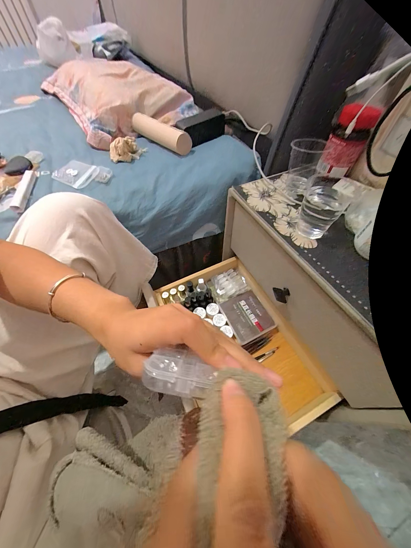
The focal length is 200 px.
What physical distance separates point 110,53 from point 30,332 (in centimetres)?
136.5

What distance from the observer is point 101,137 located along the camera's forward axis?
505mm

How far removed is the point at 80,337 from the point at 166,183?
0.37 m

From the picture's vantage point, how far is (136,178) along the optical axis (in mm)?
457

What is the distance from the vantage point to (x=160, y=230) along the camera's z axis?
48.1 centimetres

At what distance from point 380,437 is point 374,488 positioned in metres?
0.11

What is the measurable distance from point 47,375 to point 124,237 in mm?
267

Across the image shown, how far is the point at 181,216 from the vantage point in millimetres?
476

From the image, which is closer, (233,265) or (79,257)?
(79,257)

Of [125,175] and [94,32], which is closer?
[125,175]

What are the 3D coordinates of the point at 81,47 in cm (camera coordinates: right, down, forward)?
(-60.8, -110.7, 96.9)

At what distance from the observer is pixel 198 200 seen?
0.47m

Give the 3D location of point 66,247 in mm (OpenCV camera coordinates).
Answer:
(-215, -41, 307)

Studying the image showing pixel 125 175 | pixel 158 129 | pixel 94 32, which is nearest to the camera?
pixel 125 175

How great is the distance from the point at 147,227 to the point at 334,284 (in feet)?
1.28

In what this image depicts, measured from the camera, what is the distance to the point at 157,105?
1.957ft

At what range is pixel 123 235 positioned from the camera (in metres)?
0.41

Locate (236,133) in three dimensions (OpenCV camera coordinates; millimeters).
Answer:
(91, -406, 573)

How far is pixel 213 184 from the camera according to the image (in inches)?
18.29

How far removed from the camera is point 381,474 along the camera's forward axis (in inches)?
18.81

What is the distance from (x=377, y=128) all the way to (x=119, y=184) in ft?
1.60

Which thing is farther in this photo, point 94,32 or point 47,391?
point 94,32

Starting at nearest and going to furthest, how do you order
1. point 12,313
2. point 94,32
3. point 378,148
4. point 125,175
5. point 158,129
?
point 12,313
point 378,148
point 125,175
point 158,129
point 94,32
